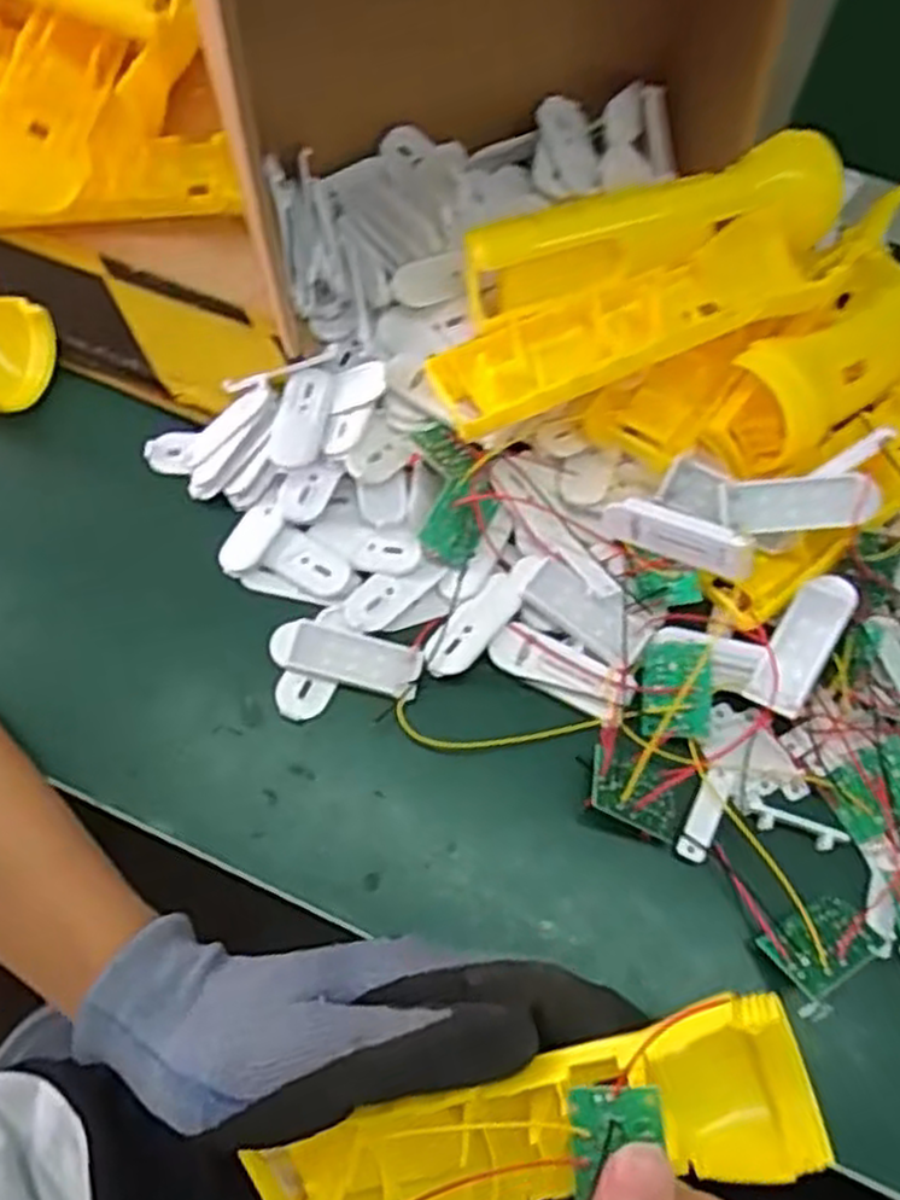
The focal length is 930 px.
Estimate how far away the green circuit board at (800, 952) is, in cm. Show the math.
Endpoints: (780, 973), (863, 912)
True size ~ 3.5 cm
Size in the image = sqrt((863 - 780)**2 + (973 - 912)**2) = 103 px
Depth = focal length * true size / size in the image = 930 * 3.5 / 103 = 31.6 cm
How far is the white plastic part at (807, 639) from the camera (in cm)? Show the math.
Endpoints: (838, 576), (768, 709)
True size ~ 5.5 cm
Size in the image = sqrt((838 - 768)**2 + (709 - 576)**2) = 150 px
Depth = focal length * true size / size in the image = 930 * 5.5 / 150 = 34.1 cm
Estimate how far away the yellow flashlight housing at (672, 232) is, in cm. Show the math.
Endpoints: (466, 265), (842, 180)
True size ~ 15.4 cm
Size in the image = sqrt((842 - 466)**2 + (265 - 180)**2) = 385 px
Depth = focal length * true size / size in the image = 930 * 15.4 / 385 = 37.2 cm
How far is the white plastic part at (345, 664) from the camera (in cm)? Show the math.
Endpoints: (270, 638), (418, 678)
True size ~ 6.0 cm
Size in the image = sqrt((418 - 270)**2 + (678 - 638)**2) = 153 px
Depth = focal length * true size / size in the image = 930 * 6.0 / 153 = 36.5 cm
